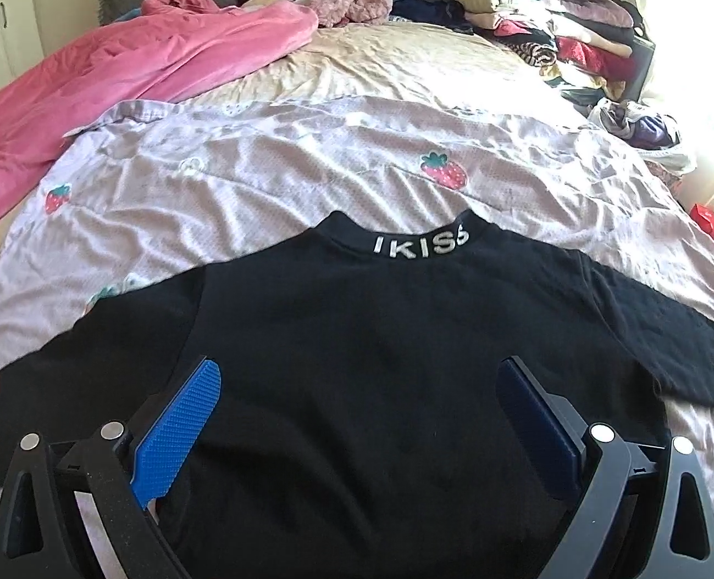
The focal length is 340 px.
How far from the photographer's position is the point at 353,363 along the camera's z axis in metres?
0.232

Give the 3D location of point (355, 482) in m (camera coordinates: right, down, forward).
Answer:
(-0.001, 0.117, 0.181)

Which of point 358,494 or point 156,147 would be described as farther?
point 156,147

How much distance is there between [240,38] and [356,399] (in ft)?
2.811

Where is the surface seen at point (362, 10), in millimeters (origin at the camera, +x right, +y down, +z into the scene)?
(25, -1203, 1095)

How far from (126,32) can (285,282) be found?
0.911 metres

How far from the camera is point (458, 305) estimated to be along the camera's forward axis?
263 millimetres

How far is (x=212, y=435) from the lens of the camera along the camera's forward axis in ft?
0.612

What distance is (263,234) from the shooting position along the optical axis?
310 millimetres

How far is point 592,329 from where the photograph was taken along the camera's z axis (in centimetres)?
25.0

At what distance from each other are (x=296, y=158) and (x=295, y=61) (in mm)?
574

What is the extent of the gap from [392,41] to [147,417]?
3.923 ft

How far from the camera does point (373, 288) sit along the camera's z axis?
0.267 metres

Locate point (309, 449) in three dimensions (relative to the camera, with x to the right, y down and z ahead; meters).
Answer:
(-0.029, 0.099, 0.192)

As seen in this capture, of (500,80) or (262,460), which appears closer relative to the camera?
(262,460)

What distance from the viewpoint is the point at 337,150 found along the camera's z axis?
1.263 ft

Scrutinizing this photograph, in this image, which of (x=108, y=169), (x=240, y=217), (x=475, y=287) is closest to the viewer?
(x=475, y=287)

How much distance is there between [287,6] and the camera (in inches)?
31.06

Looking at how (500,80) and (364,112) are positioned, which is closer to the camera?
(364,112)

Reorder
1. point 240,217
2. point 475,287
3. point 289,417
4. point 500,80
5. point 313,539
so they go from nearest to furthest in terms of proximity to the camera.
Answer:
point 313,539 → point 289,417 → point 475,287 → point 240,217 → point 500,80

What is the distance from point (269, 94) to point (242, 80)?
0.467 ft

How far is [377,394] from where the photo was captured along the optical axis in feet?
0.722

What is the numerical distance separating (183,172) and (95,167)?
23.6cm
